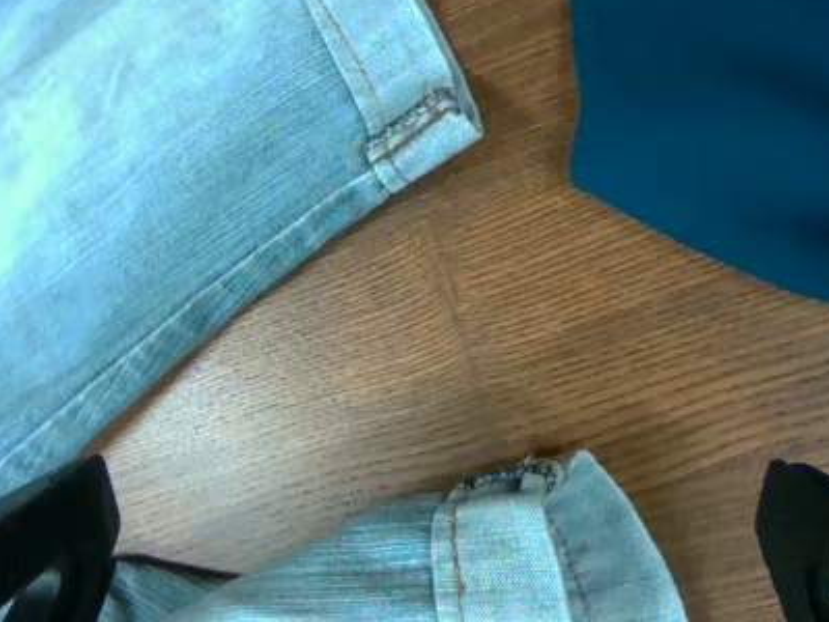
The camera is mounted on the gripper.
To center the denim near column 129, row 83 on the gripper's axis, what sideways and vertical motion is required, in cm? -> left 12.4; up 2.2
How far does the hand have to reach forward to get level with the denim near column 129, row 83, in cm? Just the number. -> 18.5
